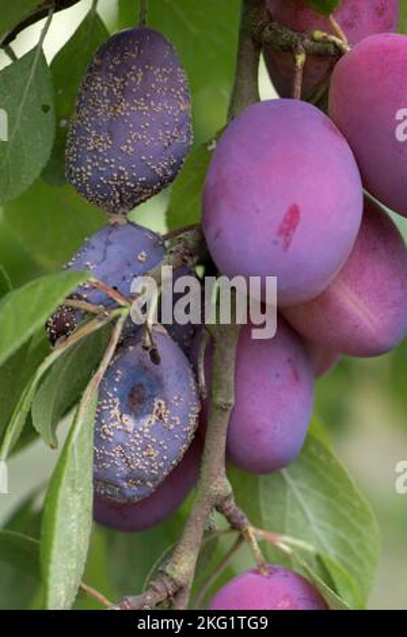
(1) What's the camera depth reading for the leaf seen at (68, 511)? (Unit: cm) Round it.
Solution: about 43cm
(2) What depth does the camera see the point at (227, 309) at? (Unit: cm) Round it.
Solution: about 50cm
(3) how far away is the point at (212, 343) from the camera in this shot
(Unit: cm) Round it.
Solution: about 52cm
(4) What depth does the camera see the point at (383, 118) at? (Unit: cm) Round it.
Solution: about 47cm
